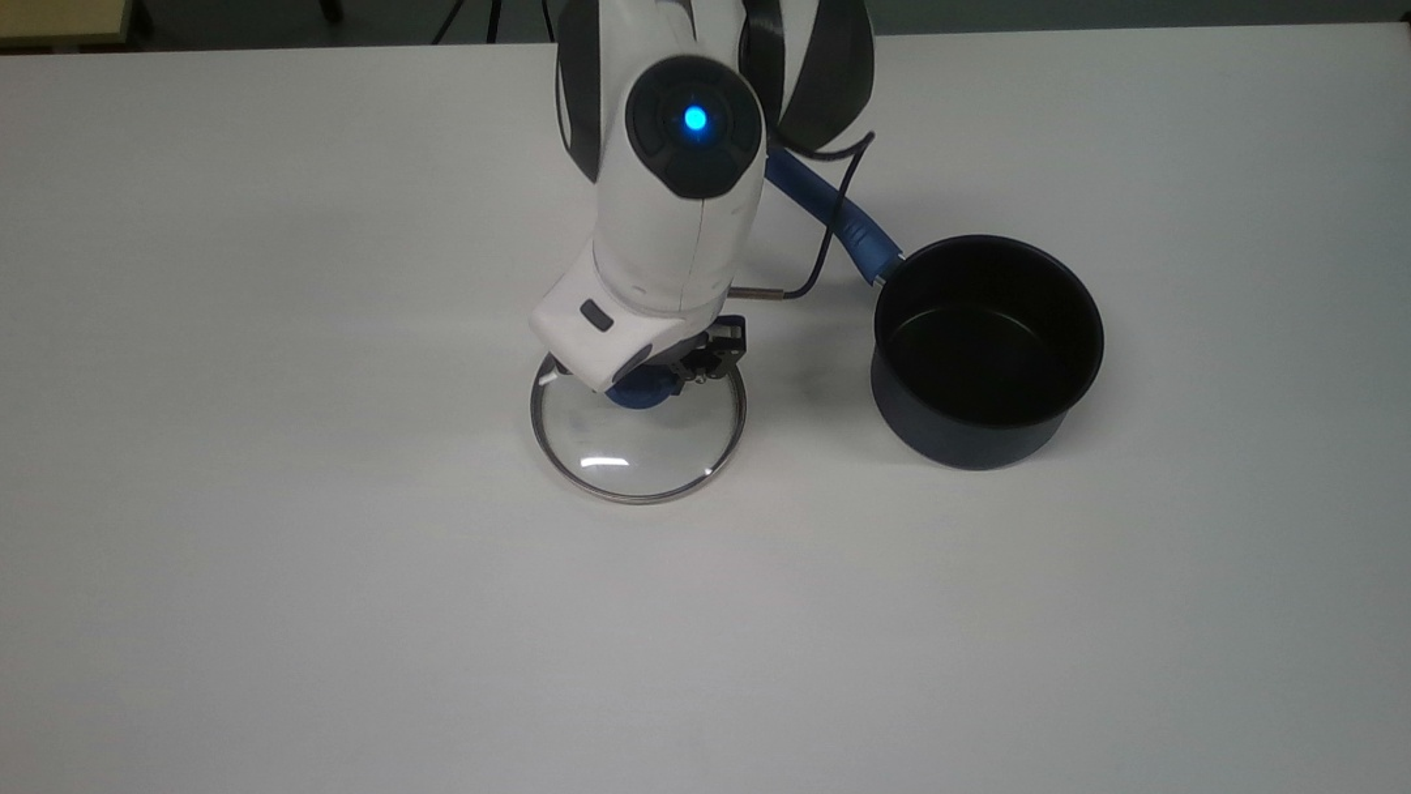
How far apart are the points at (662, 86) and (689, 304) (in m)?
0.141
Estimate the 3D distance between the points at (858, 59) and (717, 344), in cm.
24.1
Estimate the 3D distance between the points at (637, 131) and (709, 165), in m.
0.038
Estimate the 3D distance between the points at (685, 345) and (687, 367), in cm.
8.6
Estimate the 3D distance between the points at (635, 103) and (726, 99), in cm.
4.5
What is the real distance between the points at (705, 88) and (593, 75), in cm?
7.7
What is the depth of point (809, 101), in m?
0.650
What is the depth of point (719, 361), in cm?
83.9
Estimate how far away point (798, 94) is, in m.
0.646
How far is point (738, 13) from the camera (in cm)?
62.7
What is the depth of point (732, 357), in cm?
83.2
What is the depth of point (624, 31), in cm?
60.5
